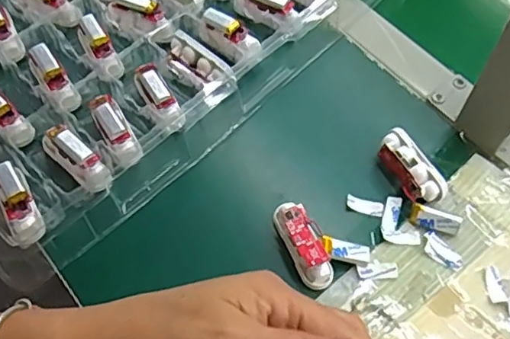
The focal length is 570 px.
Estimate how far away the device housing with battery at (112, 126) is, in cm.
40.9
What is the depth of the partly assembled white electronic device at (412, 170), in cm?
41.1
